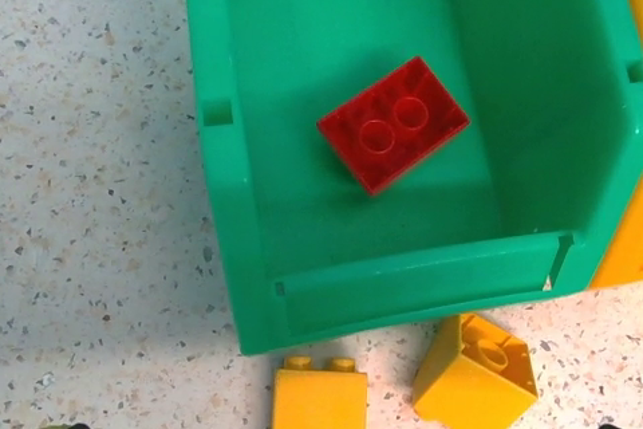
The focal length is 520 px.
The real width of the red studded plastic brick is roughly 3.2 centimetres.
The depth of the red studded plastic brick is 18.9 centimetres.
